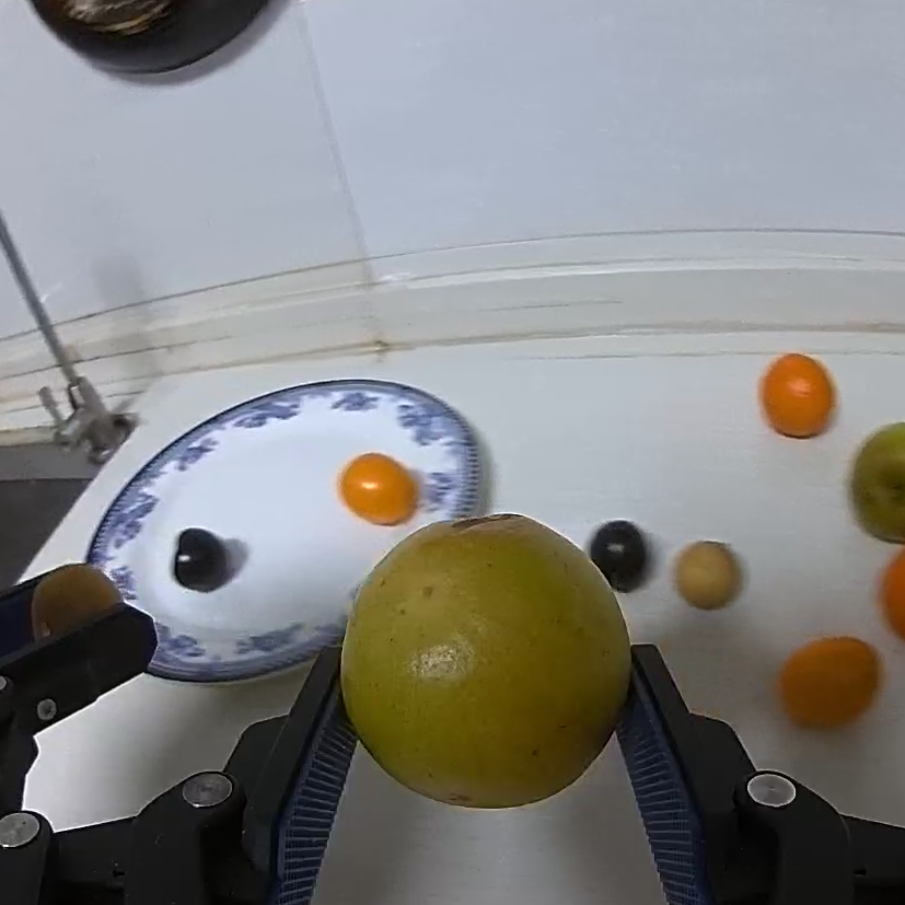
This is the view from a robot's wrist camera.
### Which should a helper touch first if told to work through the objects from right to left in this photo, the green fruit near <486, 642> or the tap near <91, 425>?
The green fruit.

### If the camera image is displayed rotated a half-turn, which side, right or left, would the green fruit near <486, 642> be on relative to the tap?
Left.

